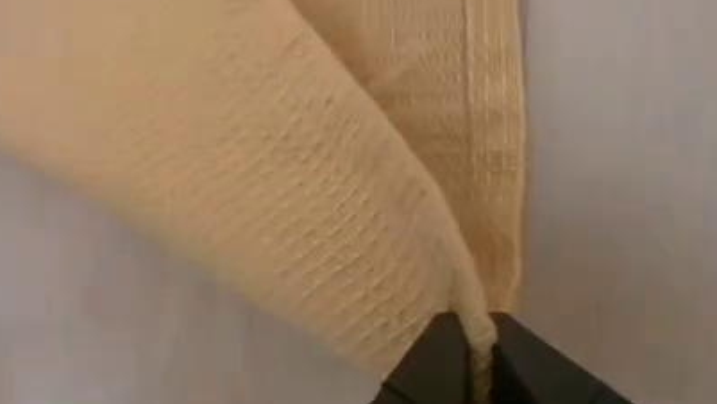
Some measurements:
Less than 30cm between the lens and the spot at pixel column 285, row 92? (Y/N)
Y.
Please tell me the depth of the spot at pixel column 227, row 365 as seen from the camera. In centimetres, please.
Approx. 14.7cm.
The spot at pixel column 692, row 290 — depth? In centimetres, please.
Approx. 11.3cm.
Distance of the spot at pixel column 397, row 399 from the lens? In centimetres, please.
Approx. 7.0cm.
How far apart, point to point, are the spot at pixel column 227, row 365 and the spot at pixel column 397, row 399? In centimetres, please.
Approx. 8.7cm.
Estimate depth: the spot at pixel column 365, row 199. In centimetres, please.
Approx. 13.0cm.
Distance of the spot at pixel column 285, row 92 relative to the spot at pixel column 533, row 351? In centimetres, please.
Approx. 8.3cm.
